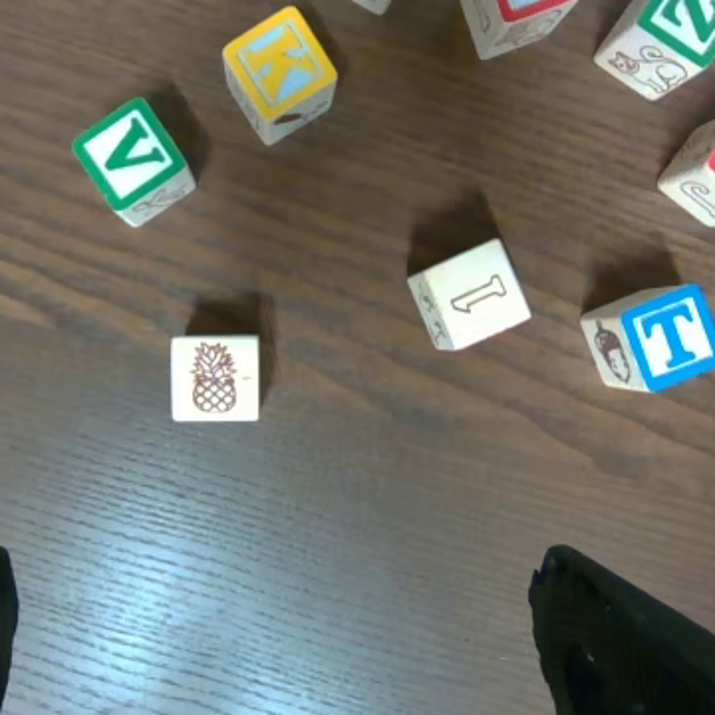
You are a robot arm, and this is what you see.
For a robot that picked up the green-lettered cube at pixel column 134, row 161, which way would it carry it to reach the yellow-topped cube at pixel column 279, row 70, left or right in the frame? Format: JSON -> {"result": "right"}
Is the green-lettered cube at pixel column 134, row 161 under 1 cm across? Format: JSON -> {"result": false}
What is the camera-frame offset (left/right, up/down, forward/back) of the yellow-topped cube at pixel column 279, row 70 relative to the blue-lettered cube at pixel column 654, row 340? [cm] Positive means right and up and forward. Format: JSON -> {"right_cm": -13.1, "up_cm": 9.2, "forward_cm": -0.3}
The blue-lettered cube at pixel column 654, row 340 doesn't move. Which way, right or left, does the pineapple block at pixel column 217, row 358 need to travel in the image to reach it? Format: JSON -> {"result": "right"}
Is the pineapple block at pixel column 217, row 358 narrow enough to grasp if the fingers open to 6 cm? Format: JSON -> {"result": true}
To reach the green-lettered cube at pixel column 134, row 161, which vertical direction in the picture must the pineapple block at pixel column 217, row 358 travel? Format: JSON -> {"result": "up"}
